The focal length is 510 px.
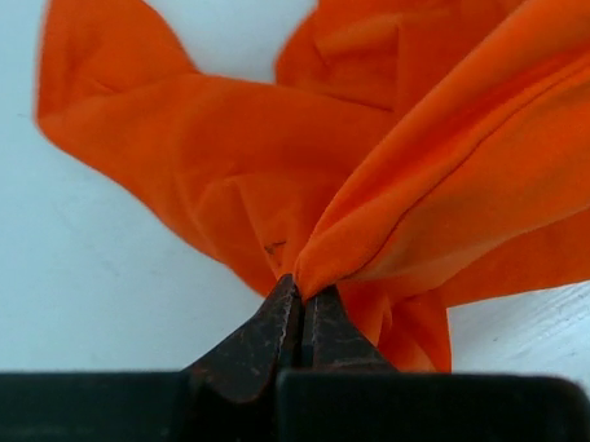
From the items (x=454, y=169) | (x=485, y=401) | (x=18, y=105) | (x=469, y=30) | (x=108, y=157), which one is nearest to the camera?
(x=485, y=401)

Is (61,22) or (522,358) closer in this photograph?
(522,358)

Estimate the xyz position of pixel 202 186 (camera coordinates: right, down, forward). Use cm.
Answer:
(-4.5, -1.7, 25.4)

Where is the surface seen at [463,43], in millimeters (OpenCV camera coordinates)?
(76, -80, 224)

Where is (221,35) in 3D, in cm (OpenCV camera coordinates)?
(-4.0, -10.3, 28.6)

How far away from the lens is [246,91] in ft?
0.820

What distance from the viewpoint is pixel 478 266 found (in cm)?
24.8

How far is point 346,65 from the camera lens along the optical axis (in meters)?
0.248

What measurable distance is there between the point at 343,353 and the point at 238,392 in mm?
25

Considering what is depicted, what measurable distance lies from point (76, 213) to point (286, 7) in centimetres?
18.3

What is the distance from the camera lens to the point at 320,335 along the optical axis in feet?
0.318

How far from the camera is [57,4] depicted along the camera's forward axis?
1.013 feet

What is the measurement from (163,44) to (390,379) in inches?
11.46

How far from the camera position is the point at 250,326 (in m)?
0.104

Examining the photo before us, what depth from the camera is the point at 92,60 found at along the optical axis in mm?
306

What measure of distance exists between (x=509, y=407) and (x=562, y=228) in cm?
23.1

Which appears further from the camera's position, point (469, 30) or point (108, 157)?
point (108, 157)

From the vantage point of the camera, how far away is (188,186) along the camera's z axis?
25.5 cm

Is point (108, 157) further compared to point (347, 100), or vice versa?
point (108, 157)

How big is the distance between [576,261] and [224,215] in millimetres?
170

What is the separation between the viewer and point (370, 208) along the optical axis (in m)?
0.131

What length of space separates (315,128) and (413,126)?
0.345ft

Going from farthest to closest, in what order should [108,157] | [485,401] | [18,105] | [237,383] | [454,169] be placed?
[18,105]
[108,157]
[454,169]
[237,383]
[485,401]
